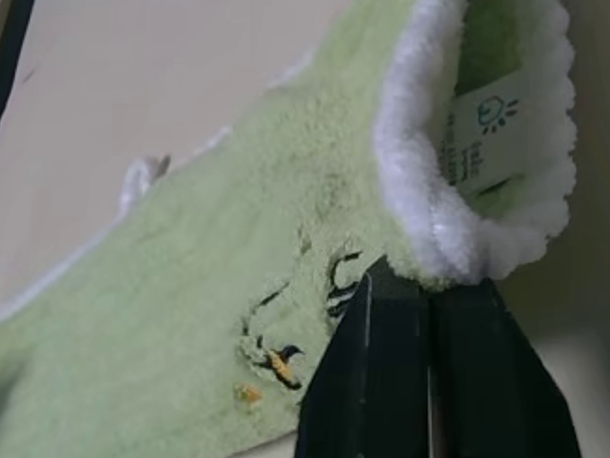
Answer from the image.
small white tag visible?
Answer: Yep
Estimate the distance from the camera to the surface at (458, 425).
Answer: 8.1cm
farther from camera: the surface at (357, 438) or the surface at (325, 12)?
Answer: The surface at (325, 12)
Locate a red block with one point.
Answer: No red block in this image
